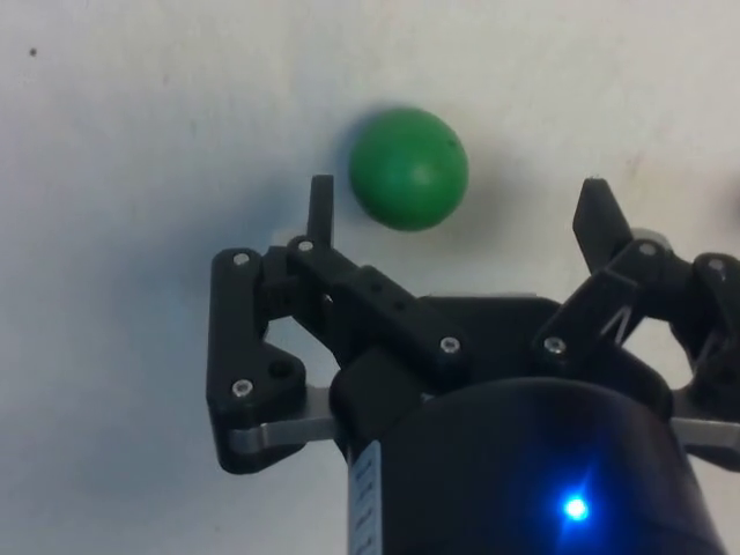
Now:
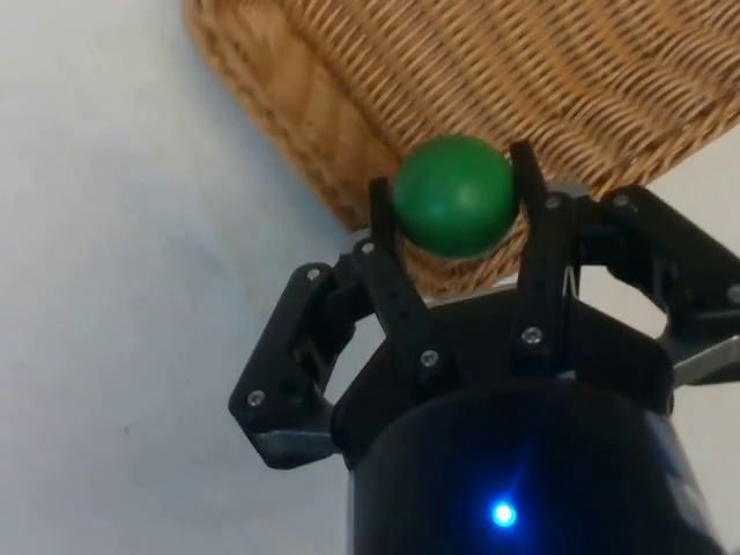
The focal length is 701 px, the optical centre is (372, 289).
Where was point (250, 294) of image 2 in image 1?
out of view
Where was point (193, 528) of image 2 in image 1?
[103, 291]
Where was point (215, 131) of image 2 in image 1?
out of view
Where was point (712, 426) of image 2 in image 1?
out of view
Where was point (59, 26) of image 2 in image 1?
out of view
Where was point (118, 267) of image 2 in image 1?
out of view
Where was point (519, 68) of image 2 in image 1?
out of view
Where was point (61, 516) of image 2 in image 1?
out of view
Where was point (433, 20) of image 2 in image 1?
out of view
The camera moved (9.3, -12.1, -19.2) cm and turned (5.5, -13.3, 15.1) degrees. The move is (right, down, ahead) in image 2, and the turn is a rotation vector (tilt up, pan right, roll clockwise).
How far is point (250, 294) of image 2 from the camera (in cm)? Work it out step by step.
In image 1: out of view, so can't triangulate
Estimated depth: about 40.8 cm
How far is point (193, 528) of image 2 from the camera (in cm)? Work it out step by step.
In image 1: (103, 291)
Lens distortion: small
With the camera's turn undone = (103, 291) rotated by (-5.5, 13.3, -15.1) degrees = (292, 402)
Parallax in y = 402 - 528 = -126 px
Pixels from centre = 402 - 289 = 113 px
Depth = (focal length * move down - pixels from centre * move ahead) / parallax = (701 * (-12.1) - 113 * (-19.2)) / (-126) = (-8482.1 - (-2169.6)) / (-126) = -6312.5 / (-126) = 50.1 cm
